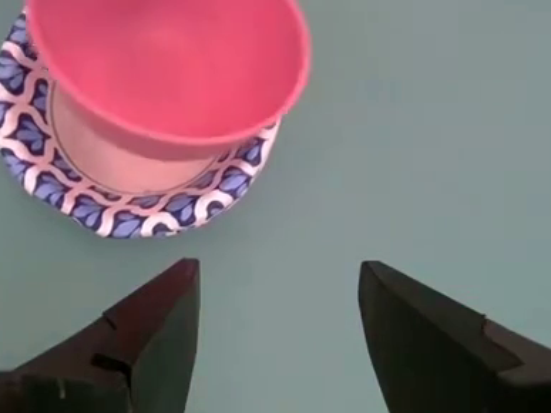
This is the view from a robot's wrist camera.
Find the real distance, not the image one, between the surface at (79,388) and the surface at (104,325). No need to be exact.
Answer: Looks like 1 in.
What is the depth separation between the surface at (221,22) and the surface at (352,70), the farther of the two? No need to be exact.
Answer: Depth difference is 4 in.
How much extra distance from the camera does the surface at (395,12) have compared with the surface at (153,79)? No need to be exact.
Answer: Looks like 4 in.
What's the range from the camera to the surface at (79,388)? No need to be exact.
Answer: Approximately 2 in.
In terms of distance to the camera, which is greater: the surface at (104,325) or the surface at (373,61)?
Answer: The surface at (373,61) is the farther one.
